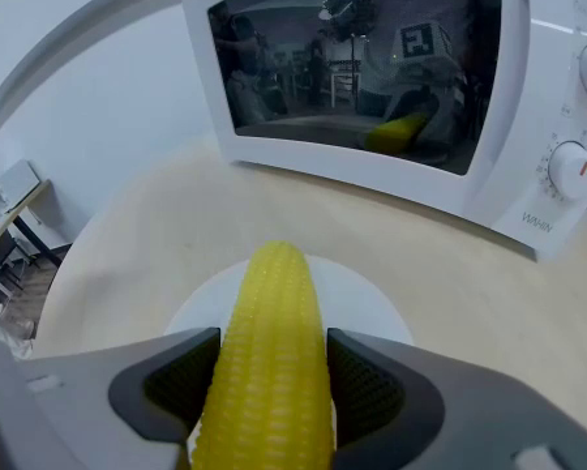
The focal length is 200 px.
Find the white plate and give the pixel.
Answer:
(380, 302)

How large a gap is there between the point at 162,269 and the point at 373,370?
0.189m

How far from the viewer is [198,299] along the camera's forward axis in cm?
13.1

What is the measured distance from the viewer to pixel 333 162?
0.208 m

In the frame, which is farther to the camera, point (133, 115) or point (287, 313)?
point (133, 115)

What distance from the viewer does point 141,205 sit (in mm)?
256

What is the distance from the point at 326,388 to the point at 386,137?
0.635 feet

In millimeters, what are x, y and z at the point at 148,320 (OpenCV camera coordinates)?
(-117, 70, 128)

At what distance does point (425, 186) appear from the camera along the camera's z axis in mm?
166

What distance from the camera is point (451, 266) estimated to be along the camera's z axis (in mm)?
145

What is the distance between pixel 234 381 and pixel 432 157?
21.1 cm

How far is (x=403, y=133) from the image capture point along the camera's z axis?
0.503ft

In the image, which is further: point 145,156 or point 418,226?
point 145,156

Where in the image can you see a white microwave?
(380, 52)

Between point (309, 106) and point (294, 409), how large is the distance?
23.3 centimetres

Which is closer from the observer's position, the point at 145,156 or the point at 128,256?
the point at 128,256

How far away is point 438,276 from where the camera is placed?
142 mm

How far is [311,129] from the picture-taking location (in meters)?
0.199

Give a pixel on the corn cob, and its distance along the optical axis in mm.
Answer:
(266, 418), 54 mm

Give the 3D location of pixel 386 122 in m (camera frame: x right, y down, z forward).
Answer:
(0.084, -0.100, 0.155)
